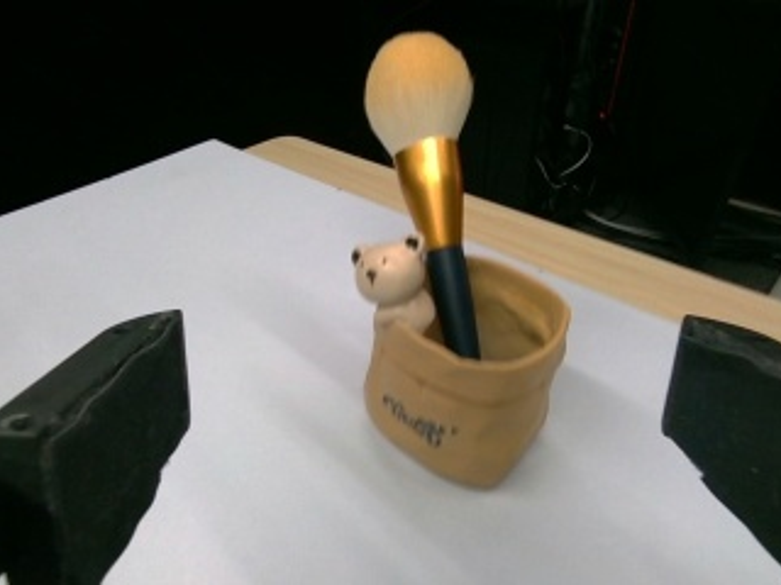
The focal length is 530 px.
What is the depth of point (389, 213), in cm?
43.8
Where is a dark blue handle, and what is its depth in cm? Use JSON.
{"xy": [447, 262], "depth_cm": 22.6}
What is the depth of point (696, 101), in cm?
124.6
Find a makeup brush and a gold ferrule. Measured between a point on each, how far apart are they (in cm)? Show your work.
Makeup brush: pixel (418, 79), depth ≈ 22.1 cm
Gold ferrule: pixel (428, 159), depth ≈ 22.6 cm
Offset across the image ≈ 3.3 cm
Depth offset = 22.6 − 22.1 = 0.5 cm
Total distance = √(offset across the image² + depth offset²) = √(3.3² + 0.5²) = 3.3 cm
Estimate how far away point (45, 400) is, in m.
0.061
